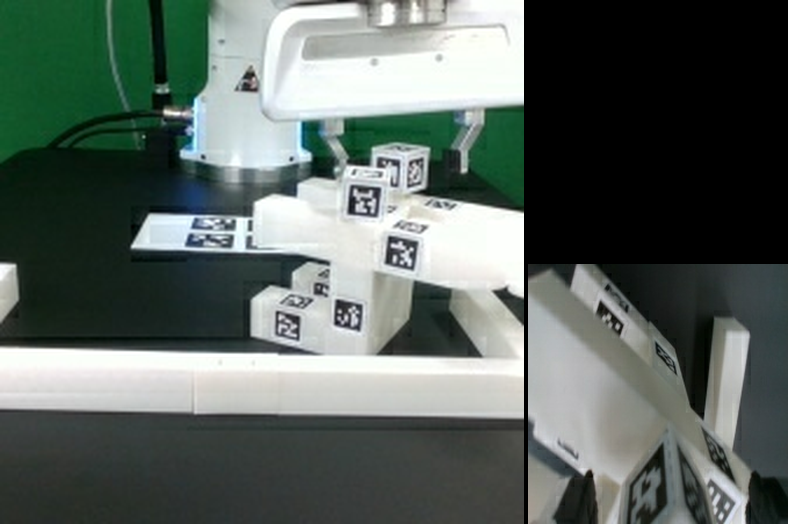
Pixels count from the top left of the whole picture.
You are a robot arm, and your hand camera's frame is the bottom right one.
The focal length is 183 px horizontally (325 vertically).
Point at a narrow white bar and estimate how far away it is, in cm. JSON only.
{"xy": [728, 374], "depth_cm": 16.1}
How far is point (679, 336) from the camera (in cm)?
18.2
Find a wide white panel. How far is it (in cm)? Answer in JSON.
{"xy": [598, 392], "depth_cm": 8.0}
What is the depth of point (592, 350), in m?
0.076
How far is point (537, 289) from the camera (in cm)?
7.4
